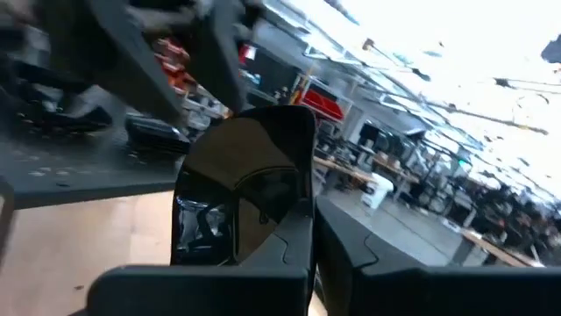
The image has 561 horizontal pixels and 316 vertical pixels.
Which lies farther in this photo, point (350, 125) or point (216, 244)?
point (350, 125)

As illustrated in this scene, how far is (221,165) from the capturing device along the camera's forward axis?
126 millimetres

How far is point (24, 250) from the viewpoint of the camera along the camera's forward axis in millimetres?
311

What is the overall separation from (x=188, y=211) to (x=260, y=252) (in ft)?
0.261

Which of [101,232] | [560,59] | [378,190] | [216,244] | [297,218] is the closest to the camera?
[297,218]

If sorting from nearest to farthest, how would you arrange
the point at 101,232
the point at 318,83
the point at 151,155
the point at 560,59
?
the point at 151,155 < the point at 101,232 < the point at 560,59 < the point at 318,83

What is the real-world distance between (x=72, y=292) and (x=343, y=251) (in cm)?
34.2

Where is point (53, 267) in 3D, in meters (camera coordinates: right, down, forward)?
(-0.252, 0.119, 0.308)

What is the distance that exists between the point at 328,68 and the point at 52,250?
4.943 m

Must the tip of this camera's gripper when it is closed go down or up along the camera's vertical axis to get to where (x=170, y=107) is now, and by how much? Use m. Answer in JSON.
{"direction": "up", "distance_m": 0.044}

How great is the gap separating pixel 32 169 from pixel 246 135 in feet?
0.581

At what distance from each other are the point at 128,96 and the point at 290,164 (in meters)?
0.097

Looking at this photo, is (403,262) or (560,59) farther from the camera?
(560,59)

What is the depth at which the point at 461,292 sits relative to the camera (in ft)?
0.114

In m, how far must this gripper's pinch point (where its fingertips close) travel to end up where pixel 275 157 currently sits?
0.024

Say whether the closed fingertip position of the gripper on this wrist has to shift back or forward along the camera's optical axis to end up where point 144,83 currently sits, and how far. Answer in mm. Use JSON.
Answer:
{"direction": "forward", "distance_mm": 31}

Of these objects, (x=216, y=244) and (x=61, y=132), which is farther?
(x=61, y=132)

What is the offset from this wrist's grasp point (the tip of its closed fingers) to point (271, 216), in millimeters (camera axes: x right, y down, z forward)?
(-15, 5, 7)

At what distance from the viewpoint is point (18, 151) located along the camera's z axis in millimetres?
208

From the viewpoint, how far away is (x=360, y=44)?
466.9 centimetres

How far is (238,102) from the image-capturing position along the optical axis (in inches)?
6.93

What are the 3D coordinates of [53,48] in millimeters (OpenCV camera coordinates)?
(-115, -56, 141)

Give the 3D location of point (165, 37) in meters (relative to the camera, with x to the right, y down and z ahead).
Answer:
(-0.079, -0.083, 0.190)

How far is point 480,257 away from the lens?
2408 millimetres

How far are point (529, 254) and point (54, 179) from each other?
3114 millimetres

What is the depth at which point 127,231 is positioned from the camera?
1.372ft

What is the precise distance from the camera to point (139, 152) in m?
0.306
